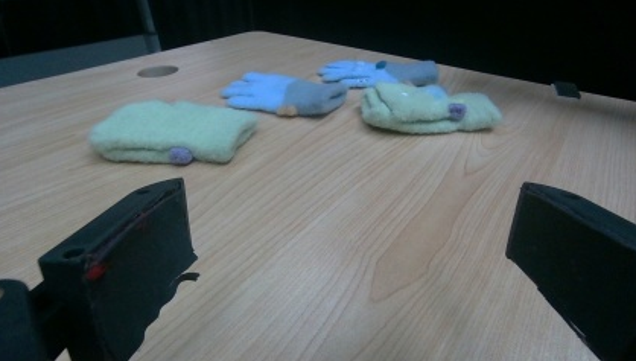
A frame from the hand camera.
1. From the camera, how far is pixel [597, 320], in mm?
About 65 mm from the camera.
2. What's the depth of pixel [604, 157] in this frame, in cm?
Around 25.1 cm.
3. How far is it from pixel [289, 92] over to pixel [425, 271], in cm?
Roughly 22.6 cm in a straight line.
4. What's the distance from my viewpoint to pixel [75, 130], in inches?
The depth is 11.3 in.
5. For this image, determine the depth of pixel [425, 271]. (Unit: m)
Around 0.162 m.
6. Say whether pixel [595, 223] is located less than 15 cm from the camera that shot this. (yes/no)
yes
